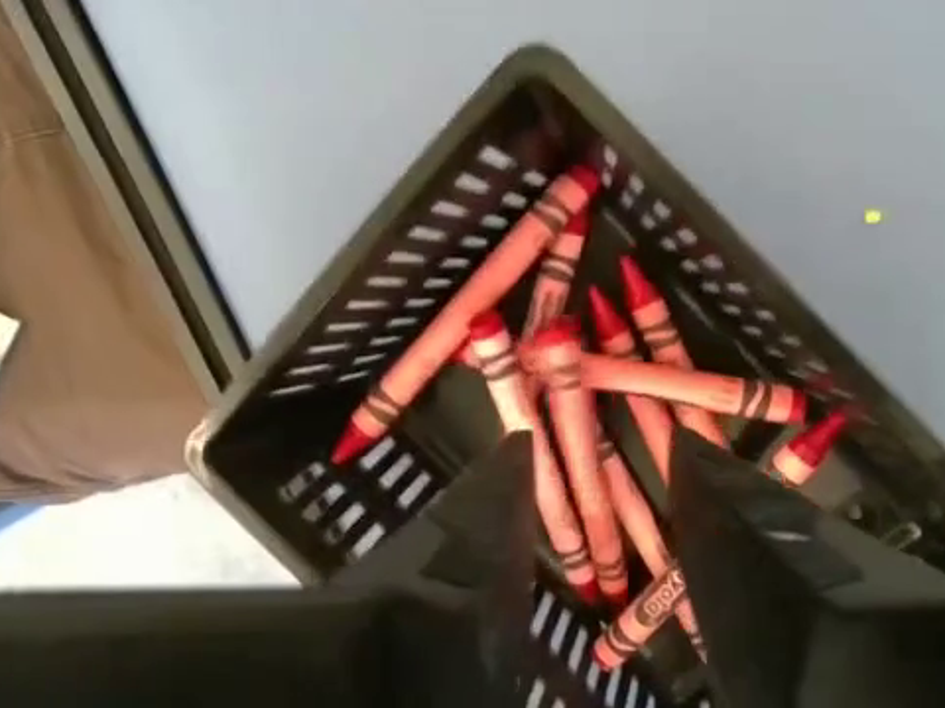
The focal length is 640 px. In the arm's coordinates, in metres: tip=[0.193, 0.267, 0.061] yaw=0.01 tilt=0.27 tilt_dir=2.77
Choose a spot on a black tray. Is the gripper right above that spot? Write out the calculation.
Black tray: at (294, 425)
Where the gripper would land: (638, 378)
Gap right in the picture ≈ -0.075 m
Gap up in the picture ≈ -0.009 m
Picture right, in the arm's axes = (cos(yaw), sin(yaw)) = (cos(0.01), sin(0.01)) = (1.000, 0.010)
Picture up, in the arm's axes = (-sin(yaw), cos(yaw)) = (-0.010, 1.000)
Move = gap right × picture right + gap up × picture up = -0.075 × (1.000, 0.010) + (-0.009) × (-0.010, 1.000) = (-0.075, -0.010) m
New position = tip + move = (0.193, 0.267) + (-0.075, -0.010) = (0.118, 0.257) m
Distance to move = √((-0.075)² + (-0.010)²) = 0.076 m
Lined up (within 0.02 m)? 0.076 ≥ 0.02, so no
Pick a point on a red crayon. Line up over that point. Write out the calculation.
Red crayon: at (581, 455)
Where the gripper would land: (638, 378)
Gap right in the picture ≈ -0.013 m
Gap up in the picture ≈ -0.020 m
Picture right, in the arm's axes = (cos(yaw), sin(yaw)) = (cos(0.01), sin(0.01)) = (1.000, 0.010)
Picture up, in the arm's axes = (-sin(yaw), cos(yaw)) = (-0.010, 1.000)
Move = gap right × picture right + gap up × picture up = -0.013 × (1.000, 0.010) + (-0.020) × (-0.010, 1.000) = (-0.013, -0.020) m
New position = tip + move = (0.193, 0.267) + (-0.013, -0.020) = (0.180, 0.247) m
Distance to move = √((-0.013)² + (-0.020)²) = 0.024 m
Lined up already (within 0.02 m)? 0.024 ≥ 0.02, so no
